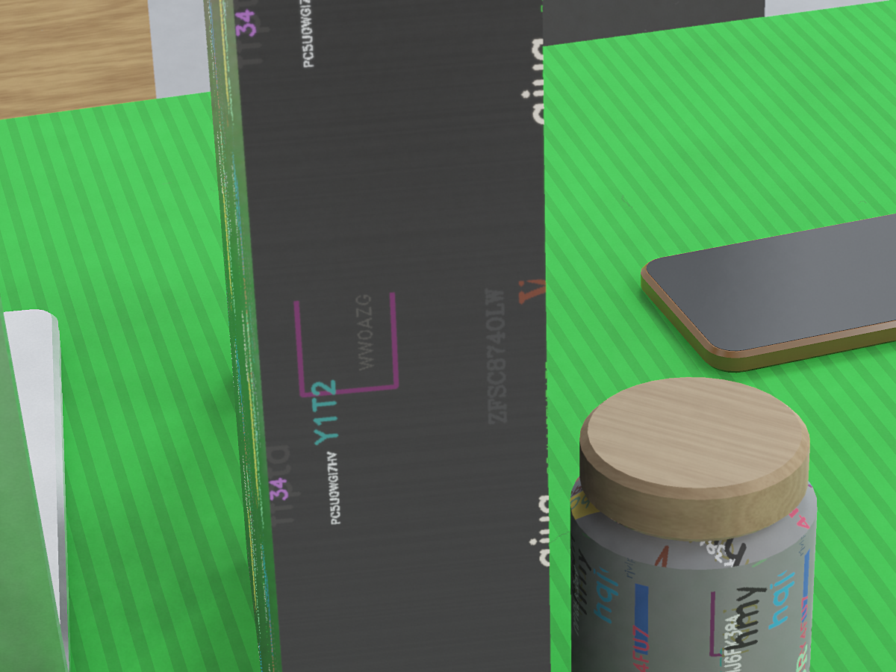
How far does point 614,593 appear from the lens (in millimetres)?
641

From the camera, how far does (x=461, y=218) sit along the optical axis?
495 millimetres

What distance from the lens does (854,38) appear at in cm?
113.2

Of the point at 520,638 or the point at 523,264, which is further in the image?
the point at 520,638

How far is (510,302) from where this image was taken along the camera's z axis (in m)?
0.505

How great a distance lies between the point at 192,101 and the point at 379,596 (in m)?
0.588

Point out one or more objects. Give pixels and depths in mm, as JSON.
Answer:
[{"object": "jar", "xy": [692, 532], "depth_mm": 626}]

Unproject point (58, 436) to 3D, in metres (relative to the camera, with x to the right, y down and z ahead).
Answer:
(-0.123, 0.032, 0.844)

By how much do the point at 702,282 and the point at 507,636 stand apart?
40.0cm

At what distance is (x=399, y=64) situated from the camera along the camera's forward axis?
1.571ft

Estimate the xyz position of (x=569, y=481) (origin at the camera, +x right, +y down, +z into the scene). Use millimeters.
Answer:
(38, 45, 833)

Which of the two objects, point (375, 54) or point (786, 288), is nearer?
point (375, 54)

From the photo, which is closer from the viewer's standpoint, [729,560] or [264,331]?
[264,331]

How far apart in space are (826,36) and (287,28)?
692 millimetres

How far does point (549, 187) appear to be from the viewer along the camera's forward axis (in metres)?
1.015

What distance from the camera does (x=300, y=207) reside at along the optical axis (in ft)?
1.608

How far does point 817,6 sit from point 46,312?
2.182 metres

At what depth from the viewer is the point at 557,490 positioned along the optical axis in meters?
0.828
